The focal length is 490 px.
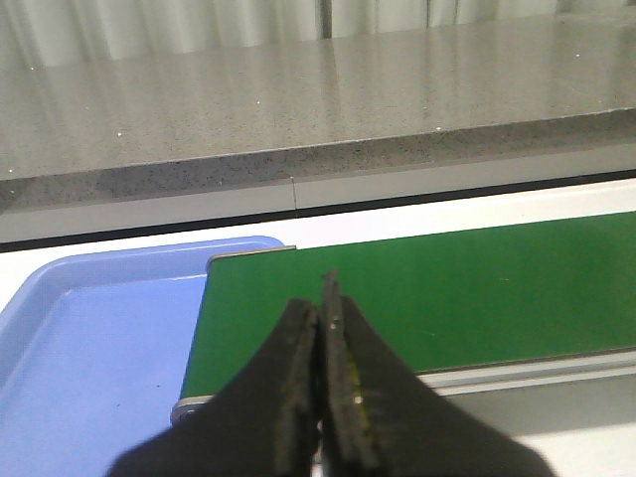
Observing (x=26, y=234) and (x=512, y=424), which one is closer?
(x=512, y=424)

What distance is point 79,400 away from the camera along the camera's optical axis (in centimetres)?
39.2

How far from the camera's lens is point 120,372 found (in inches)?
16.33

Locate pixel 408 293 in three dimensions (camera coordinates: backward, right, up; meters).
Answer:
(-0.367, 0.068, -0.058)

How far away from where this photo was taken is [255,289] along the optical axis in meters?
0.390

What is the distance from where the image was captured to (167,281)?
52.1cm

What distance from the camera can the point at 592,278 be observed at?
1.187ft

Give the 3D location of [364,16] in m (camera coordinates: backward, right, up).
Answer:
(-1.070, 0.099, 0.437)

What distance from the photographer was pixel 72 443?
1.174 ft

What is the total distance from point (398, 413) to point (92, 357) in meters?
0.432

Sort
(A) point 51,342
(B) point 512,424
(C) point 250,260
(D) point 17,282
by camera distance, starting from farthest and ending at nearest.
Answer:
(D) point 17,282 > (A) point 51,342 > (C) point 250,260 > (B) point 512,424

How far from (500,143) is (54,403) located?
1.716 feet

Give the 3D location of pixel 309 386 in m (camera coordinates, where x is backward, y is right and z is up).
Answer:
(-0.089, -0.002, -0.031)

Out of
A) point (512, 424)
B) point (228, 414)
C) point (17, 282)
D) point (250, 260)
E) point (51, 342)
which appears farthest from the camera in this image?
point (17, 282)

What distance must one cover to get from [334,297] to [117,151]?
1.863 ft

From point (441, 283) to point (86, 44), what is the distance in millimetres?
1004

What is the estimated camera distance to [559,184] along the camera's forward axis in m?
0.620

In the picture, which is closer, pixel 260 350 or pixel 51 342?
pixel 260 350

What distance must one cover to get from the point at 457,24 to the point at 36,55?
0.931 meters

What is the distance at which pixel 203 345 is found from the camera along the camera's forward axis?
343mm

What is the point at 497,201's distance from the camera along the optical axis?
1.999 ft

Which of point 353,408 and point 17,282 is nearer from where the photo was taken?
point 353,408

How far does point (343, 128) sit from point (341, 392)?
551 mm
